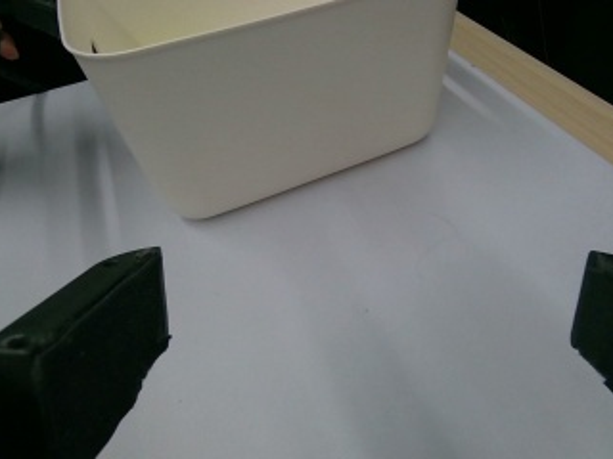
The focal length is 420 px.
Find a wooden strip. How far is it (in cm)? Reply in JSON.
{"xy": [592, 123], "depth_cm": 40.1}
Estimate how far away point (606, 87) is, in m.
1.22
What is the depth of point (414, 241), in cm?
30.5
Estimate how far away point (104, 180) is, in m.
0.37
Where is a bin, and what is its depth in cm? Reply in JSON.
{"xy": [257, 94], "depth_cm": 26.1}
